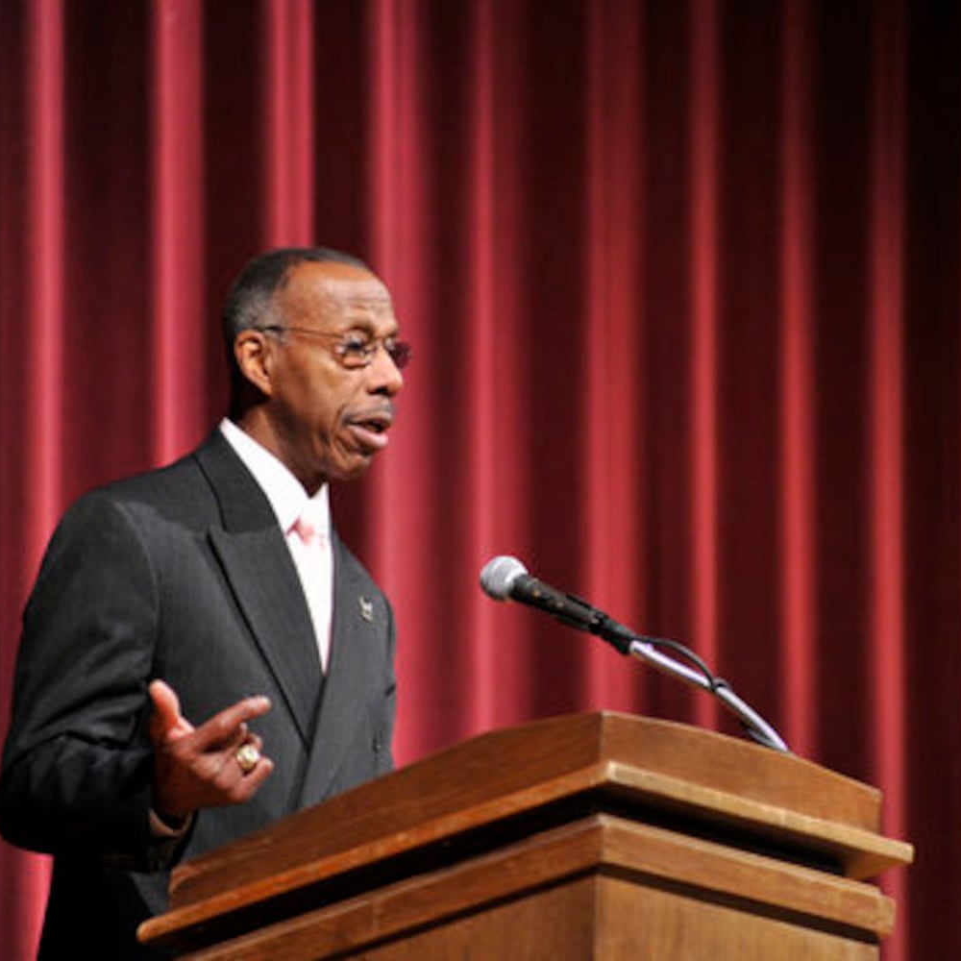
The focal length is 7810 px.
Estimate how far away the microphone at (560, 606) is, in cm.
571.9
